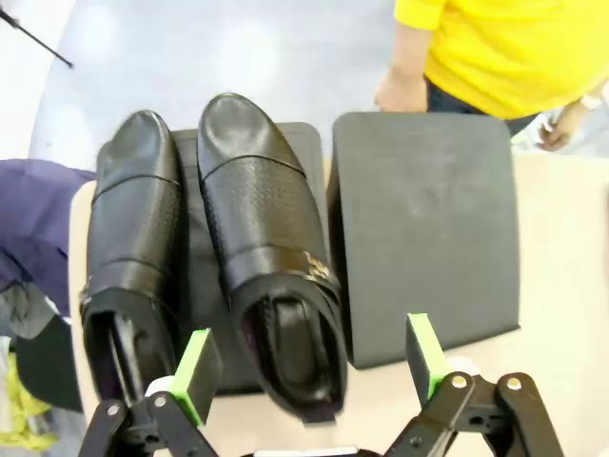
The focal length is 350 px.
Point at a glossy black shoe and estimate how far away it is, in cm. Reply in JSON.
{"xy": [261, 209], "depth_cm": 23.1}
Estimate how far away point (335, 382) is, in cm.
23.2
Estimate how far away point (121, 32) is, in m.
1.42
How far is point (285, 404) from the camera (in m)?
0.23
